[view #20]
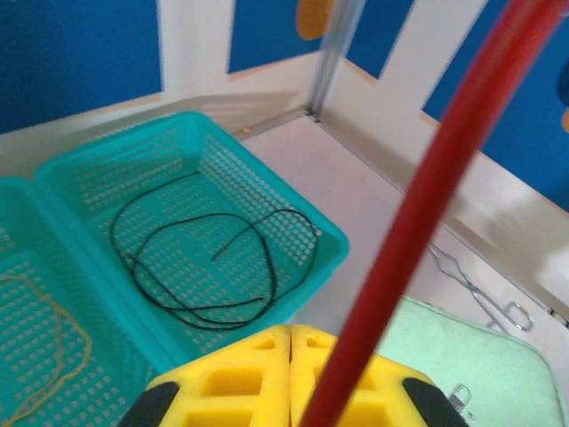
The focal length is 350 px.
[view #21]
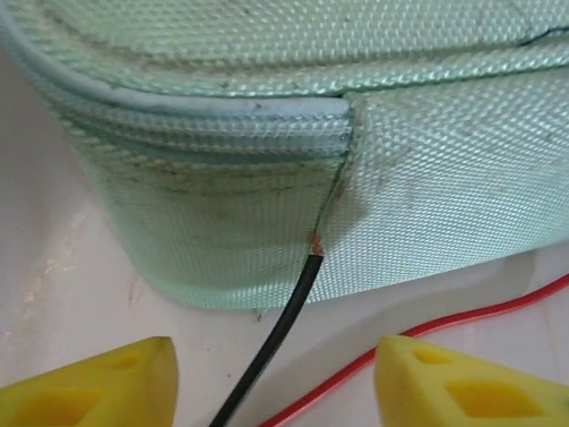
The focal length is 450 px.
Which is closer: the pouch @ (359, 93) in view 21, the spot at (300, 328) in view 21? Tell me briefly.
The pouch @ (359, 93) in view 21 is closer to the camera.
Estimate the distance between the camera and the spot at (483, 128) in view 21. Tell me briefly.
77 mm, roughly.
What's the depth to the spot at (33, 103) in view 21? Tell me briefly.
About 165 mm from the camera.
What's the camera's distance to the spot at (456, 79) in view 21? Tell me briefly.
70 mm from the camera.
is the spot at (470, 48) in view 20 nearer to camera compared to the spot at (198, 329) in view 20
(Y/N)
N
